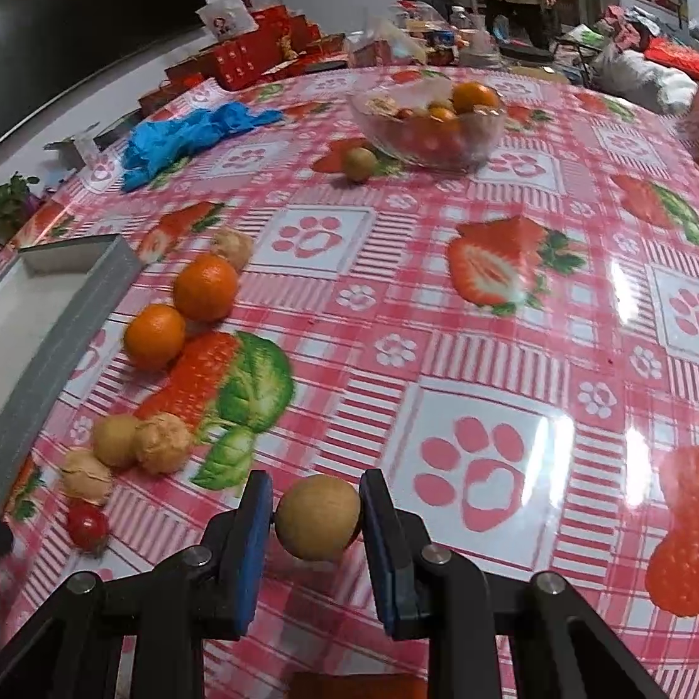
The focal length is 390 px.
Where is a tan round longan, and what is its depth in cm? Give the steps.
Location: (319, 517)
Opposite edges: (275, 510), (358, 526)
Size in pixels = sqrt((358 - 275)**2 + (526 - 510)**2) = 85 px
Real size ~ 2.4 cm
Depth = focal length * real size / size in pixels = 390 * 2.4 / 85 = 11.0 cm
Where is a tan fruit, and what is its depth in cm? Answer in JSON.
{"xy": [359, 164], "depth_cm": 24.4}
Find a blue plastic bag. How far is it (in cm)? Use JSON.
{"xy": [192, 136], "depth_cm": 37.3}
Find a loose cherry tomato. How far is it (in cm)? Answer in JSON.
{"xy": [88, 525], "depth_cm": 14.7}
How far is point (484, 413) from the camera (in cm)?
14.7
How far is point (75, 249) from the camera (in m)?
0.283
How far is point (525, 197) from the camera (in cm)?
21.1
